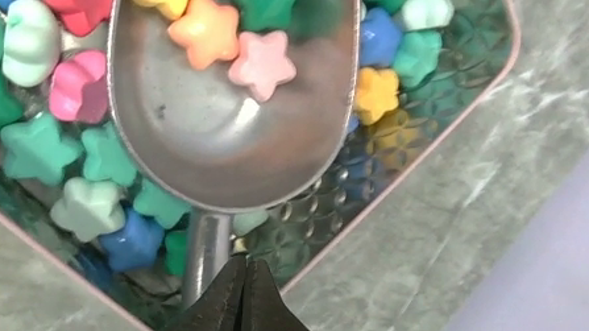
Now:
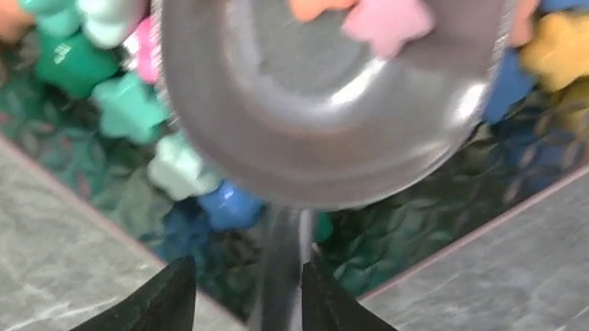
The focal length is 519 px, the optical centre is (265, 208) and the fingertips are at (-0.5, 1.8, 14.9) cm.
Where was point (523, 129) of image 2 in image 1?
[358, 152]
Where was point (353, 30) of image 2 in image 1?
[238, 76]
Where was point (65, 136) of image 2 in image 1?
out of view
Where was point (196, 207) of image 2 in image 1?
[97, 252]
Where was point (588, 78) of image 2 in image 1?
[390, 113]
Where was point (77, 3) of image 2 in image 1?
[4, 40]
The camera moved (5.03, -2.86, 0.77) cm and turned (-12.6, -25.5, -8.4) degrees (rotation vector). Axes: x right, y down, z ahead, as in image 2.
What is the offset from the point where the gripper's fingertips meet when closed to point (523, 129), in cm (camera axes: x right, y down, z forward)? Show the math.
In image 1: (358, 152)
Lens distortion: small
Corrected for the turn = (358, 152) rotated by (12.6, 25.5, 8.4) degrees = (672, 42)
Parallax in x = 672 − 523 = 149 px
Pixels from centre = 672 − 265 = 407 px
Depth = (focal length × move right − pixels from centre × move ahead) / parallax = (519 × 5.03 − 407 × 0.77) / 149 = (2610.57 − 313.39) / 149 = 2297.18 / 149 = 15.4 cm
Right of the camera = (x − centre x) × depth / focal length = (523 − 265) × 15.4 / 519 = 7.7 cm
Down from the camera = (y − centre y) × depth / focal length = (129 − 208) × 15.4 / 519 = -2.3 cm
From the fingertips = (right, down, depth) − fingertips = (7.7, -2.3, 15.4) − (-0.5, 1.8, 14.9) = (8.2, -4.1, 0.5) cm
Is that point where the fingertips would close? no
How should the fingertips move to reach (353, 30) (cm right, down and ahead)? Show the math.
In image 1: (238, 76)
Lens distortion: small
Corrected for the turn = (238, 76) rotated by (12.6, 25.5, 8.4) degrees = (524, -60)
Parallax in x = 524 − 353 = 171 px
Pixels from centre = 524 − 265 = 259 px
Depth = (focal length × move right − pixels from centre × move ahead) / parallax = (519 × 5.03 − 259 × 0.77) / 171 = (2610.57 − 199.43) / 171 = 2411.14 / 171 = 14.1 cm
Right of the camera = (x − centre x) × depth / focal length = (353 − 265) × 14.1 / 519 = 2.4 cm
Down from the camera = (y − centre y) × depth / focal length = (30 − 208) × 14.1 / 519 = -4.8 cm
From the fingertips = (right, down, depth) − fingertips = (2.4, -4.8, 14.1) − (-0.5, 1.8, 14.9) = (2.9, -6.6, -0.8) cm
Is that point where the fingertips would close? no
